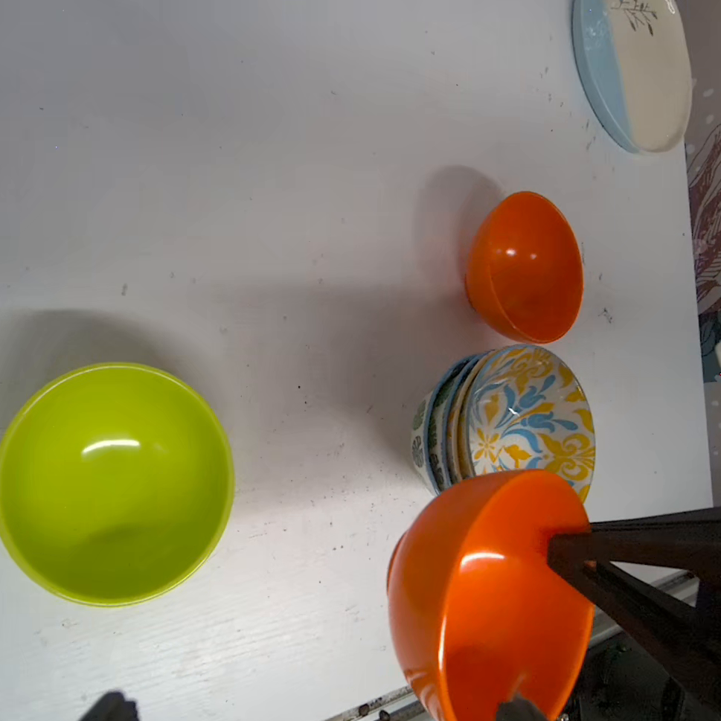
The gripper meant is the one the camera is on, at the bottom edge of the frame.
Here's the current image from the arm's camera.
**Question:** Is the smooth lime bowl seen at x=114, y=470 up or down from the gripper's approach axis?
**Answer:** Shift down.

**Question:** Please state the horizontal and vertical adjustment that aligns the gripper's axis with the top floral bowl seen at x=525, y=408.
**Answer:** It's 5.7 in right and 2.2 in down.

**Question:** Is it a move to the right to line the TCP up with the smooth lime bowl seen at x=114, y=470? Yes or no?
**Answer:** no

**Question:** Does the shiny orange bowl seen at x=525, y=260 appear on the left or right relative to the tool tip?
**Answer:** Pretty sure it's right.

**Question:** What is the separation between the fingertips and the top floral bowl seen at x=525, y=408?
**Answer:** About 12.0 in straight-line.

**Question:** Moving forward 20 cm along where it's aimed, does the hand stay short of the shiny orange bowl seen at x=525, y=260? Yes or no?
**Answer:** yes

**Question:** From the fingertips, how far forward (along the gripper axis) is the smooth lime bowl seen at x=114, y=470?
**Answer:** It's 7.2 in.

